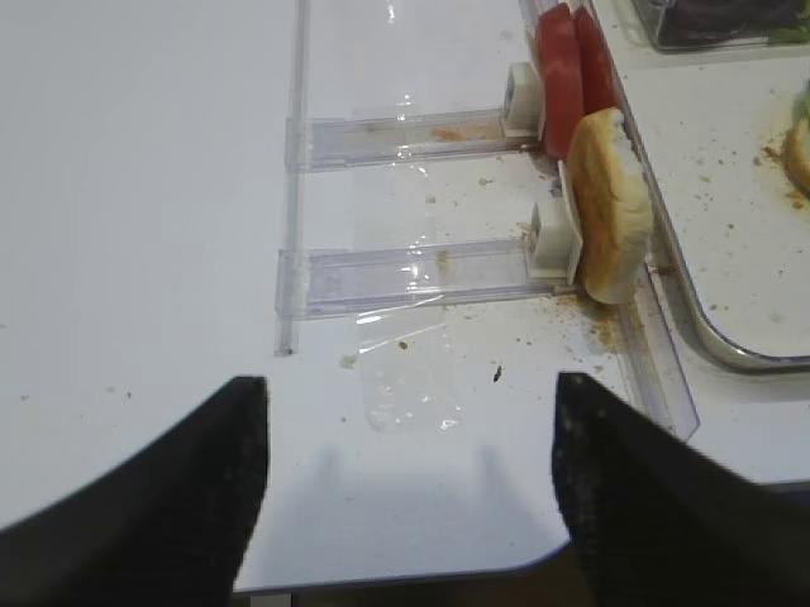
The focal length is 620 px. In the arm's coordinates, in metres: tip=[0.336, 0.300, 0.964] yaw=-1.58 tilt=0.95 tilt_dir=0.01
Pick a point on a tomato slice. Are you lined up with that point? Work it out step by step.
Tomato slice: at (558, 49)
Where the gripper would land if lowered vertically: (417, 555)
Gap right in the picture: about 0.078 m
Gap up in the picture: about 0.230 m
Picture right, in the arm's axes = (cos(yaw), sin(yaw)) = (cos(-1.58), sin(-1.58)) = (-0.009, -1.000)
Picture up, in the arm's axes = (-sin(yaw), cos(yaw)) = (1.000, -0.009)
Move = gap right * picture right + gap up * picture up = 0.078 * (-0.009, -1.000) + 0.230 * (1.000, -0.009) = (0.229, -0.080) m
New position = tip + move = (0.336, 0.300) + (0.229, -0.080) = (0.565, 0.220) m
Length of the move = sqrt(0.229^2 + (-0.080)^2) = 0.243 m
Lined up (within 0.02 m)? 0.243 >= 0.02, so no
